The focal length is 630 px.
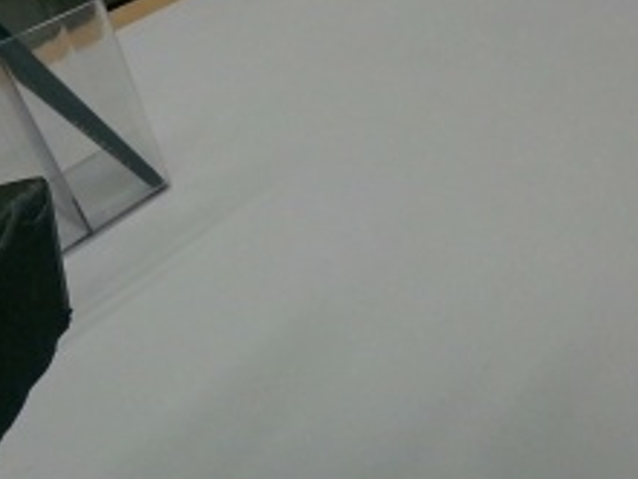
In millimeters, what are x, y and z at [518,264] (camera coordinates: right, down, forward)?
(67, 8, 212)

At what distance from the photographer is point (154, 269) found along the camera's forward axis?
0.240 metres

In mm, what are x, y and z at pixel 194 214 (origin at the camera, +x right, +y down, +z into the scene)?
(-52, -10, 261)

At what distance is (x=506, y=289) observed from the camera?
204mm

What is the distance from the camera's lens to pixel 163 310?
22.3 cm

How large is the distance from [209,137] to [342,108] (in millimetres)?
67

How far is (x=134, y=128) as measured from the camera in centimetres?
25.5

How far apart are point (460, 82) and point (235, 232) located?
140mm

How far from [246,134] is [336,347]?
142 mm

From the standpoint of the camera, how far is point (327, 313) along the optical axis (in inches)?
8.22

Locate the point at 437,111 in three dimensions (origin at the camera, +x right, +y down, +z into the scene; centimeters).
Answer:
(5.5, -6.0, 29.1)

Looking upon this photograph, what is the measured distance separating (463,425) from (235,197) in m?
0.139

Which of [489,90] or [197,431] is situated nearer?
[197,431]

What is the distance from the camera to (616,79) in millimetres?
288

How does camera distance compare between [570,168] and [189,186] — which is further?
[189,186]

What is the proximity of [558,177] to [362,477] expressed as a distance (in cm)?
14.2

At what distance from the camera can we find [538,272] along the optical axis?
0.208m

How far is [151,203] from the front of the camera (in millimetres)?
272

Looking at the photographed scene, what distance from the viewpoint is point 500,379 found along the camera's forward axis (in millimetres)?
180

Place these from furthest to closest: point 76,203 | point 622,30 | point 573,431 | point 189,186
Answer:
point 622,30 → point 189,186 → point 76,203 → point 573,431

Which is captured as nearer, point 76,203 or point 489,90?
point 76,203

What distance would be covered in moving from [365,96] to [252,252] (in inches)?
4.61

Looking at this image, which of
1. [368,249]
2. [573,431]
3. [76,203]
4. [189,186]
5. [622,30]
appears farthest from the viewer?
[622,30]
